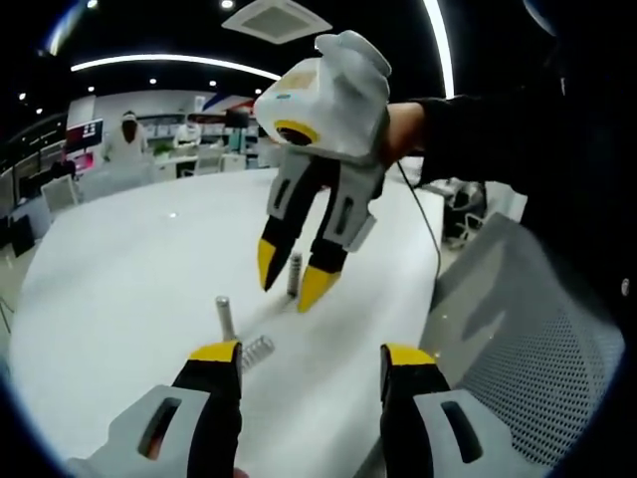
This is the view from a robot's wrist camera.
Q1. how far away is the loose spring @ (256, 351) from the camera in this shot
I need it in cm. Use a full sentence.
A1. The loose spring @ (256, 351) is at a depth of 18.0 cm.

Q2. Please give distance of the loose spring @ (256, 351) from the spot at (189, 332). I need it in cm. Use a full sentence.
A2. The direct distance between the loose spring @ (256, 351) and the spot at (189, 332) works out to 7.7 cm.

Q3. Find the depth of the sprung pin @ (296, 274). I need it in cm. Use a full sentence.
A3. Along the camera's viewing axis, the sprung pin @ (296, 274) is 25.2 cm out.

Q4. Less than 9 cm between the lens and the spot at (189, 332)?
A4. No

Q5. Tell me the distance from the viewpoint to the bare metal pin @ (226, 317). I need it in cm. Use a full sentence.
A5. Along the camera's viewing axis, the bare metal pin @ (226, 317) is 16.1 cm out.

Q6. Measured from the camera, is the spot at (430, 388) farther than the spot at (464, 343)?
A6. No

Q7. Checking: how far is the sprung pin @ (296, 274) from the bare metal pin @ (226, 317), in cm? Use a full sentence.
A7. The distance of the sprung pin @ (296, 274) from the bare metal pin @ (226, 317) is about 10.8 cm.

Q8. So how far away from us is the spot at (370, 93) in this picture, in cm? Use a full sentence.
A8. The spot at (370, 93) appears at a camera distance of 8.8 cm.

